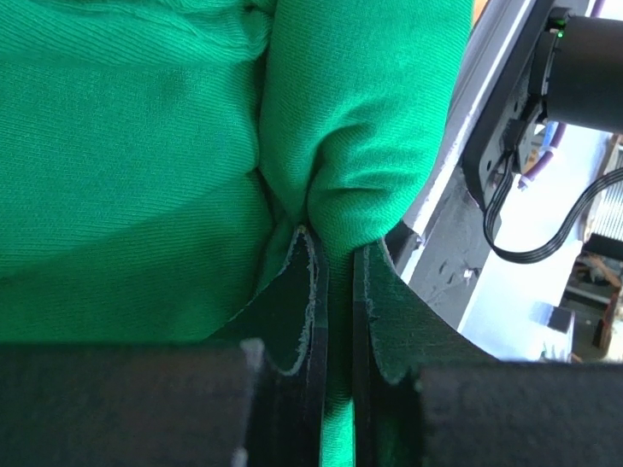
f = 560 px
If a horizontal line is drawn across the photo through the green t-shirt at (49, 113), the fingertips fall below it.
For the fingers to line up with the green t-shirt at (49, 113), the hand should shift 0.051 metres to the left.
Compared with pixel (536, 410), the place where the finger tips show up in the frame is higher.
